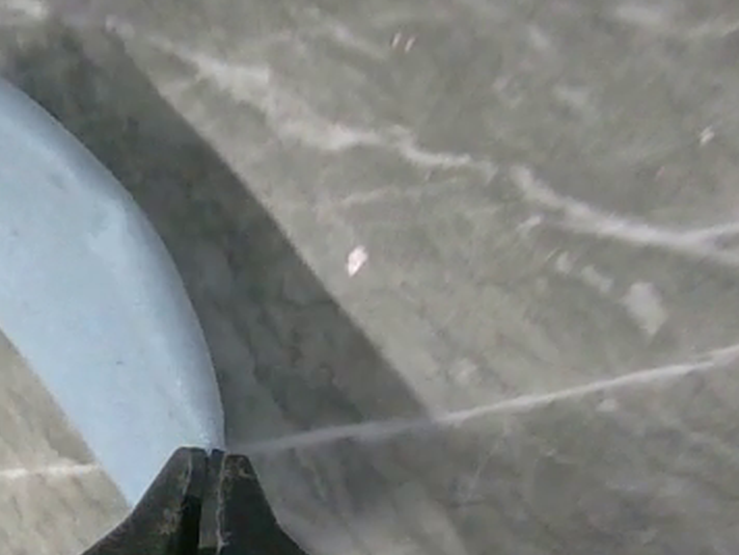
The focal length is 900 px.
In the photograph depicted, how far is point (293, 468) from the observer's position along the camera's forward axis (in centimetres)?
18.8

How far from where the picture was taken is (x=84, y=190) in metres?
0.171

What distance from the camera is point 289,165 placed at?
188 mm

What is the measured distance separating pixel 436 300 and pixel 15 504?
11.8 cm

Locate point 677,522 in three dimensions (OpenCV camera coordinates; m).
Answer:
(0.054, 0.044, 0.164)

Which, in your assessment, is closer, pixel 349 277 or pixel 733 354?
pixel 733 354

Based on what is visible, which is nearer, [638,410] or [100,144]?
[638,410]

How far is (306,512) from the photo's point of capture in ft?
0.614

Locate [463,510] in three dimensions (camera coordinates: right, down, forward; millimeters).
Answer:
(18, 45, 176)

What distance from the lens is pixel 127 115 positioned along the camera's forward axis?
0.659ft

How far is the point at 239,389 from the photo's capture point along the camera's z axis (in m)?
0.192

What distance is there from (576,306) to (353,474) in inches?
2.16

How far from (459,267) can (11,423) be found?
11.7 centimetres

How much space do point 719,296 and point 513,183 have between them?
4.0 centimetres

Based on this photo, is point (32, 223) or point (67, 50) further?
point (67, 50)

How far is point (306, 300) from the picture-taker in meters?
0.187

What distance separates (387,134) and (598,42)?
4.1 centimetres

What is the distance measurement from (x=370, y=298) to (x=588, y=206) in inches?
1.74

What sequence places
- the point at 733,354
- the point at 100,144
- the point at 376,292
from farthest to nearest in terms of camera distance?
the point at 100,144 → the point at 376,292 → the point at 733,354

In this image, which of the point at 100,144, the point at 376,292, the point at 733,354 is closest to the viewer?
the point at 733,354

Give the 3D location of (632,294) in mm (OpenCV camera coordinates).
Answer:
(46, 3, 167)

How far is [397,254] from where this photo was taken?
0.181 meters

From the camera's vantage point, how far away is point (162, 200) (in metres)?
0.198
